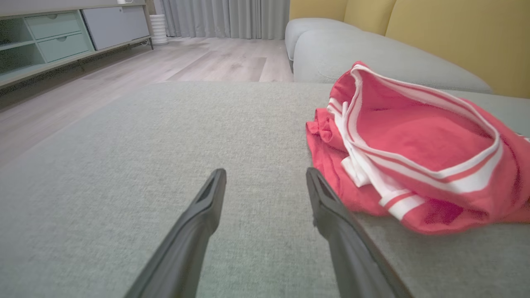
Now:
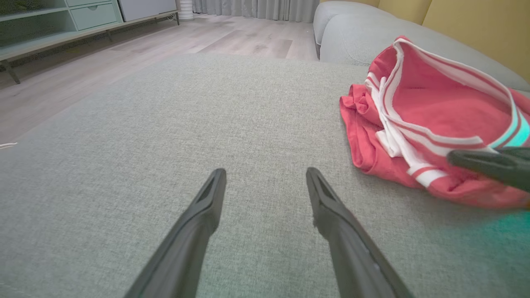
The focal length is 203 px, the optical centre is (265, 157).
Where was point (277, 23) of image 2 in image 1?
[250, 42]
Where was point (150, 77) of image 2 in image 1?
[113, 114]
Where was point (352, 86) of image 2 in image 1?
[317, 110]
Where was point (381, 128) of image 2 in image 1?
[347, 154]
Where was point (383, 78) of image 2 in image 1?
[345, 102]
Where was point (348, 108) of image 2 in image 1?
[313, 134]
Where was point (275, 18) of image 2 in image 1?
[248, 37]
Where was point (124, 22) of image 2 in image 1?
[95, 51]
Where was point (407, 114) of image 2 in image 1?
[373, 139]
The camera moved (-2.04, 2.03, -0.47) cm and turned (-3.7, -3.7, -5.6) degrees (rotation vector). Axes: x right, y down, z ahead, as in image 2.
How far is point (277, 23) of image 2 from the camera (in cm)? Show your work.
In image 1: (250, 42)
Lens distortion: small
Corrected for the turn = (250, 42) rotated by (3.7, 3.7, 5.6) degrees = (275, 24)
Disparity in x = 275 - 277 = -2 px, too small to triangulate
Estimated depth ~ 283.5 cm
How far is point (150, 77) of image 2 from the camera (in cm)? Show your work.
In image 1: (113, 114)
Lens distortion: small
Corrected for the turn = (113, 114) rotated by (3.7, 3.7, 5.6) degrees = (135, 89)
Disparity in x = 135 - 150 = -15 px
Pixels from centre = 135 - 265 = -130 px
Depth = (focal length * move right - pixels from centre * move ahead) / disparity = (203 * (-2.04) - (-130) * (-0.47)) / (-15) = (-414.12 - 61.1) / (-15) = -475.22 / (-15) = 31.7 cm
